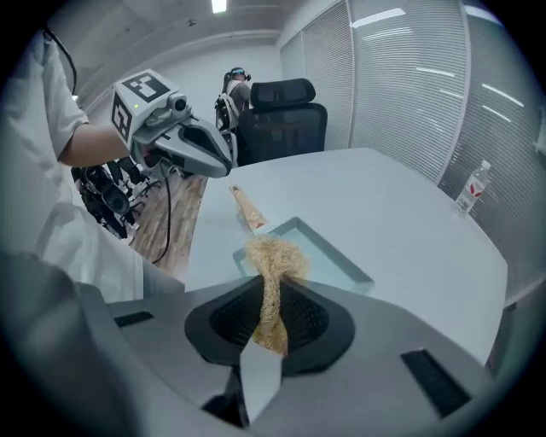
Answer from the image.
- Along the viewing direction, how far away is the pan near x=328, y=255? [centimeters]
= 22.0
- depth check: pixel x=316, y=200 vs the scrubber near x=274, y=255, which is farther
= pixel x=316, y=200
- Which one's nearer, pixel x=285, y=192 or pixel x=307, y=103?
= pixel x=285, y=192
- Would you say pixel x=317, y=271 lies more than 10 cm from where the camera is? (yes/no)
= yes
- What's the spatial distance between the scrubber near x=274, y=255 and pixel x=317, y=271? [centimeters]
= 13.2
- How far is pixel x=223, y=257 from me, looking through this camera? [centimeters]
= 25.3
- Which is the closer of the two, pixel x=229, y=166 or pixel x=220, y=213?
= pixel x=229, y=166
